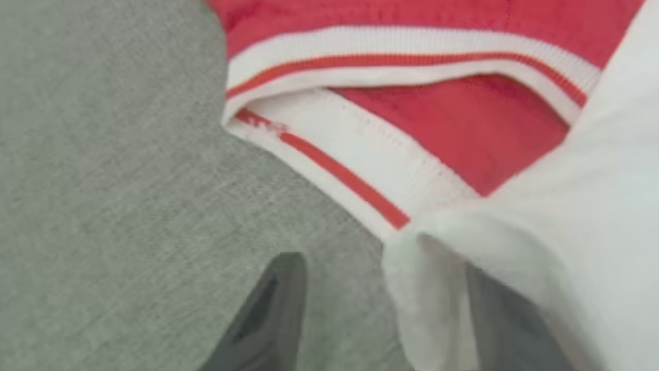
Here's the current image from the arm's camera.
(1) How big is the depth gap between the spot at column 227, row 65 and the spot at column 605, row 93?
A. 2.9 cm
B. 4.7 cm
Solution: B
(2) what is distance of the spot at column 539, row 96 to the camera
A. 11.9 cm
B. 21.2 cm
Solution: A
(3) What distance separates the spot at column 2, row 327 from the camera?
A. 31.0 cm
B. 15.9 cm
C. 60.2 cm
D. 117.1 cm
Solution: B
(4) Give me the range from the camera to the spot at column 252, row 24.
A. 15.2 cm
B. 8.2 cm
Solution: A
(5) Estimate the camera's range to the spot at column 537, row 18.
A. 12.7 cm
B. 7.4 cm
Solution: A
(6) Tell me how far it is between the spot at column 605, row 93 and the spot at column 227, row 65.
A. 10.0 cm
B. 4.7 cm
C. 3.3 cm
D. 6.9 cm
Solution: A
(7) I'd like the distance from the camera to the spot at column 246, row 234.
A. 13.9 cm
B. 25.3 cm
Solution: A
